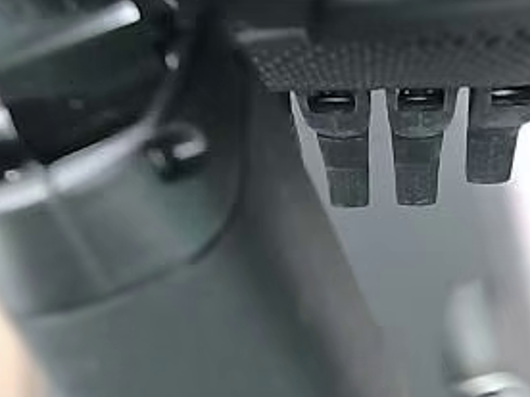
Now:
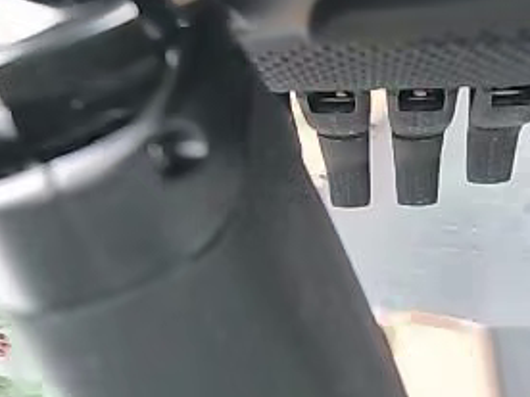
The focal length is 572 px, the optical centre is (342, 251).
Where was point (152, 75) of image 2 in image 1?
on the gripper
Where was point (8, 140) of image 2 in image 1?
on the gripper
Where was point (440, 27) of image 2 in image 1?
on the gripper
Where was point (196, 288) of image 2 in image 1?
on the gripper
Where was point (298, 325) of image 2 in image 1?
on the gripper
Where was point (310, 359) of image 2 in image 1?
on the gripper
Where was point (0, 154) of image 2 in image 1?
on the gripper
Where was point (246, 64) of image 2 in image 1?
on the gripper
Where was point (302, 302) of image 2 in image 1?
on the gripper
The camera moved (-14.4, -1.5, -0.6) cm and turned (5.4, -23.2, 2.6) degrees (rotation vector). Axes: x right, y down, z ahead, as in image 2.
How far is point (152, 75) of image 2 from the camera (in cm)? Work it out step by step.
In image 1: it moves with the camera, so can't triangulate
Depth ≈ 5.4 cm
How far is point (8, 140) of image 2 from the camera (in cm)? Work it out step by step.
In image 1: it moves with the camera, so can't triangulate
Depth ≈ 5.7 cm
